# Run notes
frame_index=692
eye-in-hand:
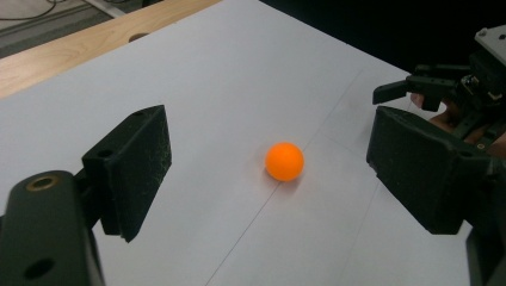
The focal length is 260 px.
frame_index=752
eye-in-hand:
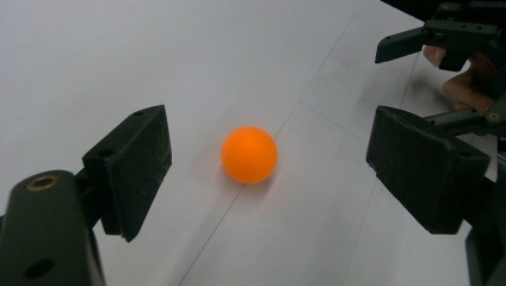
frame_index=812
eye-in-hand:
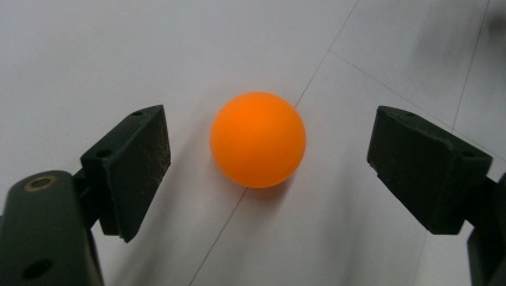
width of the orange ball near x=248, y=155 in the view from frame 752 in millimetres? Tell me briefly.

About 39 mm across.

